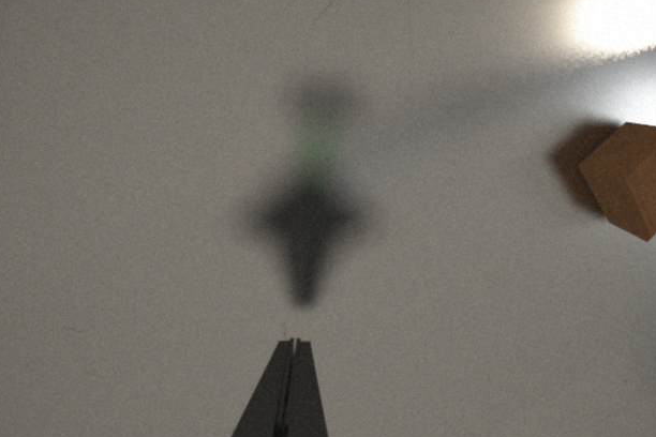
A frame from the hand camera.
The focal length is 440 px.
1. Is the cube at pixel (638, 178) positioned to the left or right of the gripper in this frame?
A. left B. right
B
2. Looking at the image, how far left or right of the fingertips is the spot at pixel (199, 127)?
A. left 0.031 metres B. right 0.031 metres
A
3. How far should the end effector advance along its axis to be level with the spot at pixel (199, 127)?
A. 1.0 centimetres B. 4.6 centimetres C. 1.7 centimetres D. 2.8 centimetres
D
